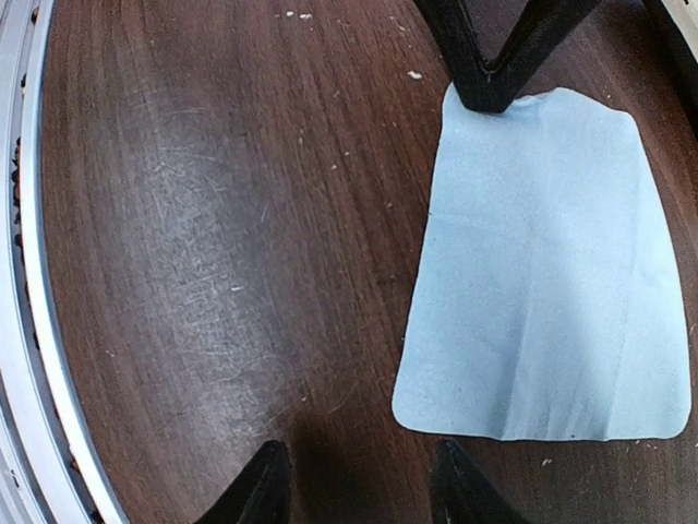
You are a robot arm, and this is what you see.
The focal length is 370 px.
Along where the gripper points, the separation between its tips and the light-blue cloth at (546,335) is 3 cm.
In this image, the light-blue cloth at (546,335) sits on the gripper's right.
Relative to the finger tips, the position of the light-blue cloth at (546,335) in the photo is higher.
